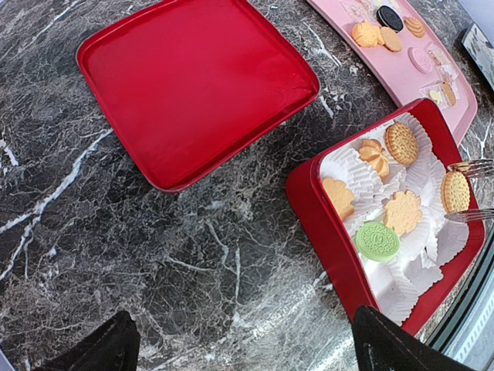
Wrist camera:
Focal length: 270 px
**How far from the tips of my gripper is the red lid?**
I estimate 21.0 cm.

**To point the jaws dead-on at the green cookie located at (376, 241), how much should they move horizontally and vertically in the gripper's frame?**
You'd move 12.1 cm to the right and 4.7 cm down.

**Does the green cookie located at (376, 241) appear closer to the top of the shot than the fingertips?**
Yes.

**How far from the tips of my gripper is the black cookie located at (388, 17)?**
I estimate 41.7 cm.

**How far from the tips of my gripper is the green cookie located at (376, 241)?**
I estimate 17.5 cm.

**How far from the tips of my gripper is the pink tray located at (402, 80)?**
I estimate 34.4 cm.

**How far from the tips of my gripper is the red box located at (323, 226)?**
I estimate 11.9 cm.

